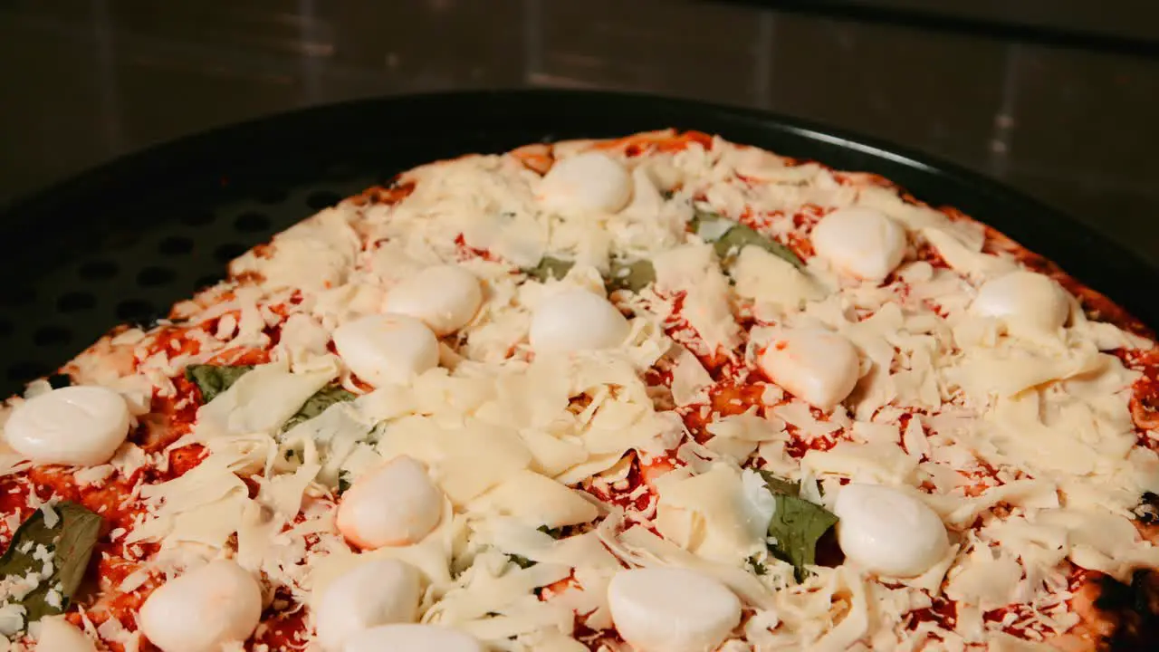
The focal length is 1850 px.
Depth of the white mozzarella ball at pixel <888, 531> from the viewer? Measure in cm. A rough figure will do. ~38 cm
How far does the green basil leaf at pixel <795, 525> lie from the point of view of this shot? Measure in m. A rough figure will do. ~0.39 m
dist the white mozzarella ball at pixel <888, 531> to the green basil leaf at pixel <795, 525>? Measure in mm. ~20 mm
